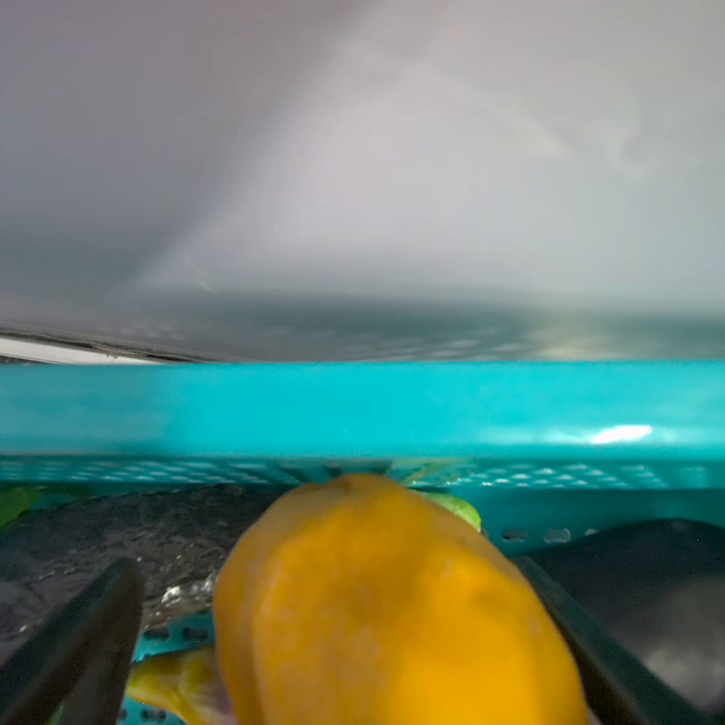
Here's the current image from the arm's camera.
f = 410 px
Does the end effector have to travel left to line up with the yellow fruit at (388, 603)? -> Nope
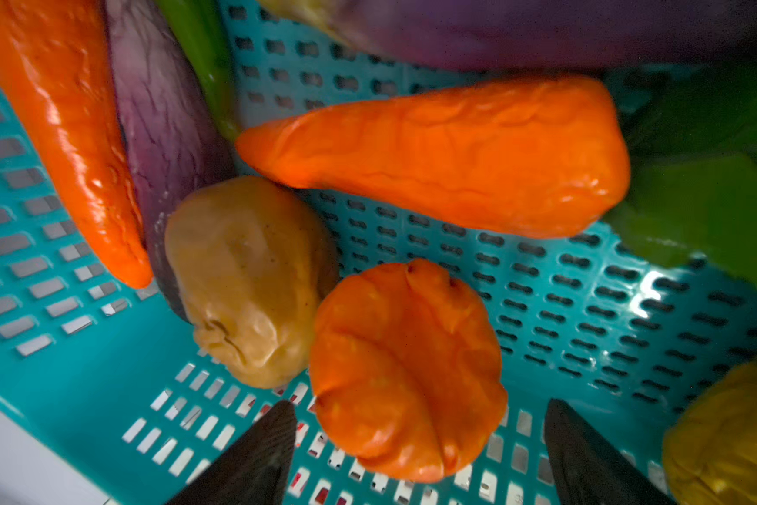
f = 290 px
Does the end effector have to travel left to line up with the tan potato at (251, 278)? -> Yep
